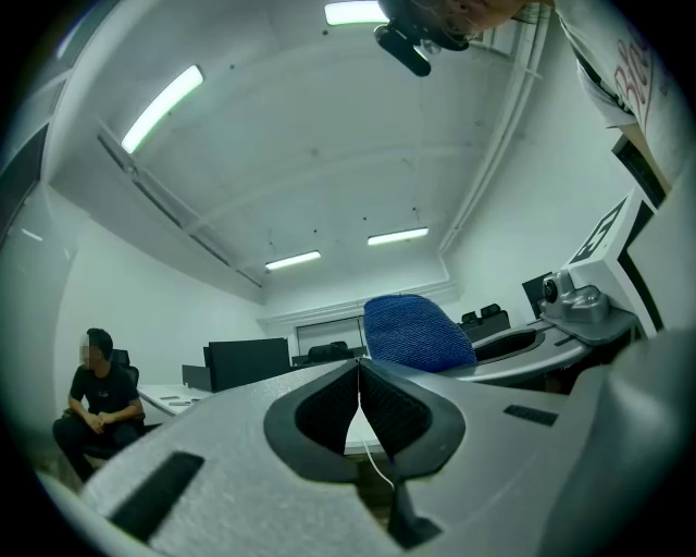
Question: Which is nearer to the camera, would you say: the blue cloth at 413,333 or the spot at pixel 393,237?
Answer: The blue cloth at 413,333 is closest.

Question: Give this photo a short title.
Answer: Fisheye gripper view of an office

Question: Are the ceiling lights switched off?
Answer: No, the ceiling lights are on.

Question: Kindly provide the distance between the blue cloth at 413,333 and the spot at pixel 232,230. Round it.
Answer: About 3.8 meters apart.

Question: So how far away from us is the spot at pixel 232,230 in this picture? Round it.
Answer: About 2.8 meters from the camera.

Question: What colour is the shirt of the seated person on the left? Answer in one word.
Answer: Black

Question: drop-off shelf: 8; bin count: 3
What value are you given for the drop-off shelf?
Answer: 8

